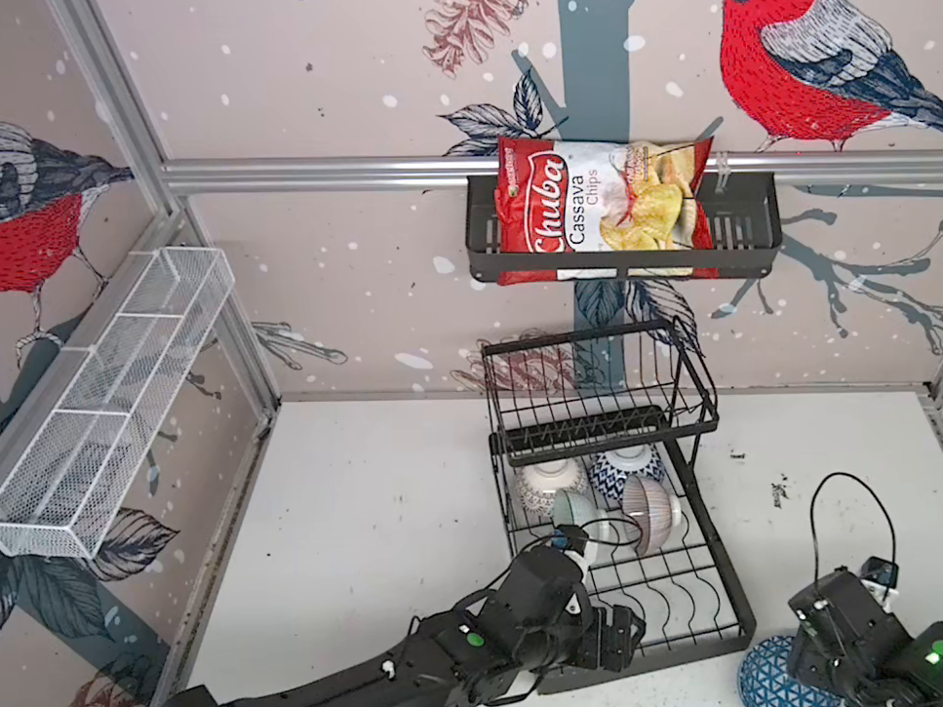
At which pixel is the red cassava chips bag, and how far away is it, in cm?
(553, 196), 89.0 cm
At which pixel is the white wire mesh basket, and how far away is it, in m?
(58, 491), 0.713 m
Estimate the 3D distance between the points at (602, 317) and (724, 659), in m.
0.57
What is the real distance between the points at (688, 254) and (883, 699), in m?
0.57
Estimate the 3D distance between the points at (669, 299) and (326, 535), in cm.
65.1
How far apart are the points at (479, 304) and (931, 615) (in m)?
0.81
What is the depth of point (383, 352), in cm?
122.1
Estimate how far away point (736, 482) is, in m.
1.12
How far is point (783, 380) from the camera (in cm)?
126.7
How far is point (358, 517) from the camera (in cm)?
108.2
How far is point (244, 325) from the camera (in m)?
1.15
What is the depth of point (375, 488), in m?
1.11
